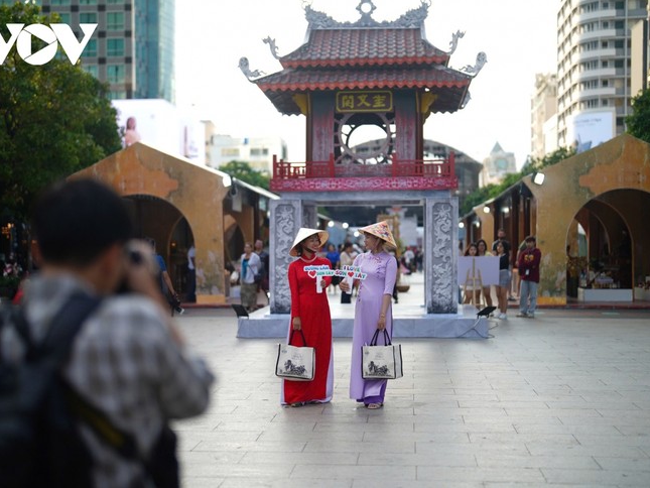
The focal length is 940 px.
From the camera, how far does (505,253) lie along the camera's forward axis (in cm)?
2042

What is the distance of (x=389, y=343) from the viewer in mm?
9060

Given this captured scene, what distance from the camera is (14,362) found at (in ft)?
8.14

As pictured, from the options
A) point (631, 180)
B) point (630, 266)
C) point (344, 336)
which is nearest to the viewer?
point (344, 336)

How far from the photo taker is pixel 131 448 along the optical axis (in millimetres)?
2544

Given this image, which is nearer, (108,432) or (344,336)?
(108,432)

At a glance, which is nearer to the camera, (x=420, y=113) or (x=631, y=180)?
(x=420, y=113)

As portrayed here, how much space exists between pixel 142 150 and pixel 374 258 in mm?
15055

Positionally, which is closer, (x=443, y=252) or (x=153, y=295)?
(x=153, y=295)

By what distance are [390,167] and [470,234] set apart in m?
33.0

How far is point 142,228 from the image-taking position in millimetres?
27635

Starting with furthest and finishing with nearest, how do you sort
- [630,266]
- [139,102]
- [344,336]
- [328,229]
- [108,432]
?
[139,102], [328,229], [630,266], [344,336], [108,432]

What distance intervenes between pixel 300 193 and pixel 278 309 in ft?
7.21

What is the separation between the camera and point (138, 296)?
2.57m

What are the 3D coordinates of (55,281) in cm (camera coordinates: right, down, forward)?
(-72, 10, 251)

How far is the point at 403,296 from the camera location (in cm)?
2741

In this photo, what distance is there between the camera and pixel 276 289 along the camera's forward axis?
16.9 m

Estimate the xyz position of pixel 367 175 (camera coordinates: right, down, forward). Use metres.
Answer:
(0.80, -1.28, 17.68)

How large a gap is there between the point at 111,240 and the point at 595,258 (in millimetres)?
27325

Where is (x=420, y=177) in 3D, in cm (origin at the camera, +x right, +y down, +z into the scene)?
(174, -120, 1704)

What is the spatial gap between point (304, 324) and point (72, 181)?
6532mm

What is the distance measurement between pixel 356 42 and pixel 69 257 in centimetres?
1666

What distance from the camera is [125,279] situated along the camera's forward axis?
2.66 meters
